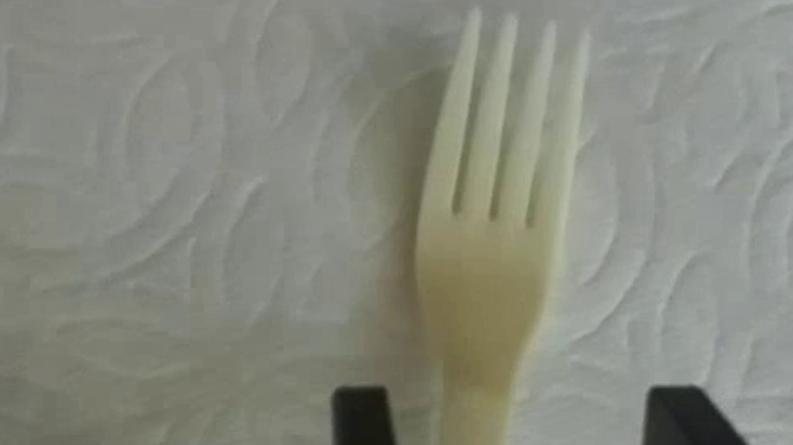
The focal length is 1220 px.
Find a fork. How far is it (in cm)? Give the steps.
Pixel: (507, 154)
Edges: (418, 297), (540, 316)
Apparent size = √((540 - 418)² + (316 - 297)²) = 123 px
True size ≈ 2.0 cm
Depth = focal length × true size / apparent size = 1220 × 2.0 / 123 = 19.8 cm
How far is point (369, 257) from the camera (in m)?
0.20
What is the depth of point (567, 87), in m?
0.21
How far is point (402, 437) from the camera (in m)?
0.20
